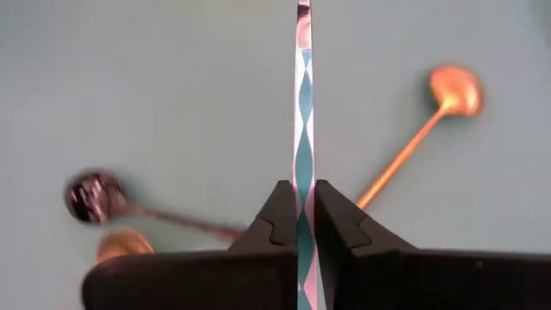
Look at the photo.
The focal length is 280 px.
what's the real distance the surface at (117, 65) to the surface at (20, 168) About 110mm, straight-line.
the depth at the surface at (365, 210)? Its depth is about 208mm.
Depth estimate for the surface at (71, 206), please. It's 204mm away.
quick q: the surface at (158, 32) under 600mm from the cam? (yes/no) Yes
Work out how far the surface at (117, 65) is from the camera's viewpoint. 236mm, roughly.
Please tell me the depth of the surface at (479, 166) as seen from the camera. 215mm.
